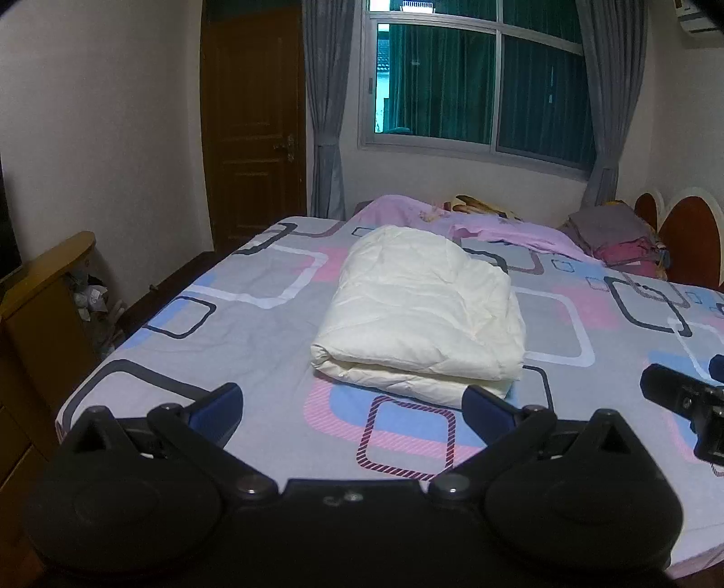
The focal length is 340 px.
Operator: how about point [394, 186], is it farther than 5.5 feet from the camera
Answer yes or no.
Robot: Yes
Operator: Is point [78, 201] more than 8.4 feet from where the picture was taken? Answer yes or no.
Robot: No
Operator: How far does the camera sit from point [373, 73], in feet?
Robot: About 5.8 feet
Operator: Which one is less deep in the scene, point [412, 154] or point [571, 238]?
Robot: Point [571, 238]
